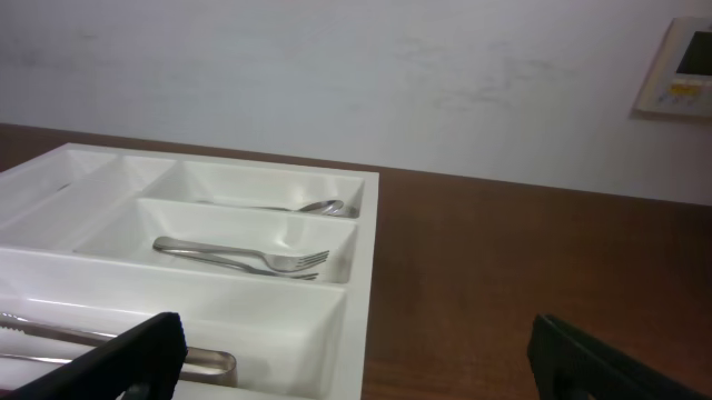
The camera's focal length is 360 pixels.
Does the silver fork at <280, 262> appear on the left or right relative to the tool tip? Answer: left
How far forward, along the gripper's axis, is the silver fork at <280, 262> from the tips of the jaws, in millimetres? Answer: 240
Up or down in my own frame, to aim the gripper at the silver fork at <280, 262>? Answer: down
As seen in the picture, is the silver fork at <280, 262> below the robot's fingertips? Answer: no
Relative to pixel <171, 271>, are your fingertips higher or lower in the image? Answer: lower
